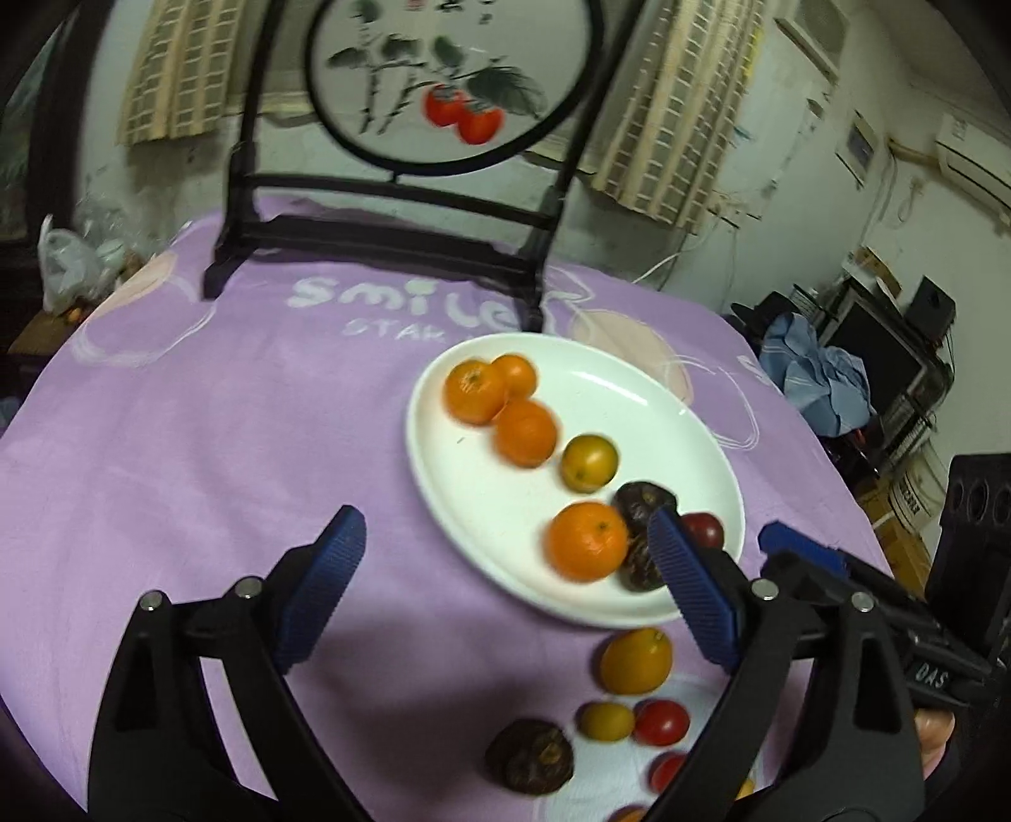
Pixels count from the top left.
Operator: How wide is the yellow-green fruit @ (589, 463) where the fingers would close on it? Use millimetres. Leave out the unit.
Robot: 41
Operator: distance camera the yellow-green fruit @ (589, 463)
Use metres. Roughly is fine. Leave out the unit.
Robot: 0.24
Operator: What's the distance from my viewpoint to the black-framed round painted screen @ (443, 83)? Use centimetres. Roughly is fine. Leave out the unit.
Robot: 26
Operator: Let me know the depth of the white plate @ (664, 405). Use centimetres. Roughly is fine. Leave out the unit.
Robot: 34
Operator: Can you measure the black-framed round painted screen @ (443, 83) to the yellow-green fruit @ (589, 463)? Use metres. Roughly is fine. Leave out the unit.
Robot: 0.35
